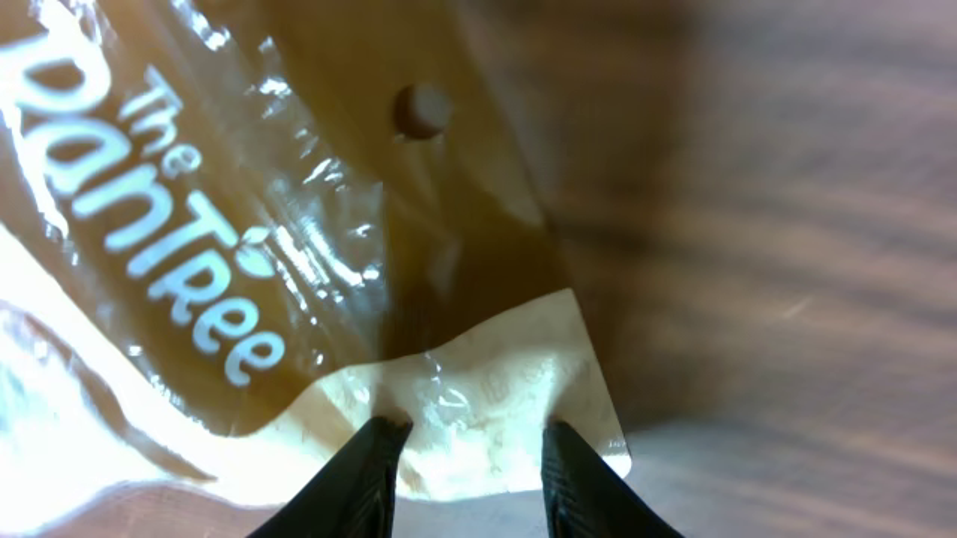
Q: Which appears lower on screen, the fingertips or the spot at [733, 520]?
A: the spot at [733, 520]
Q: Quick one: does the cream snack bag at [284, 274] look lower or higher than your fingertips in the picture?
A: higher
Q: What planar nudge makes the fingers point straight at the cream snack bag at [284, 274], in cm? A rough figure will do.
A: left by 4 cm; up by 3 cm
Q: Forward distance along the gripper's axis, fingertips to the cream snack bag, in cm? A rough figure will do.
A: roughly 1 cm
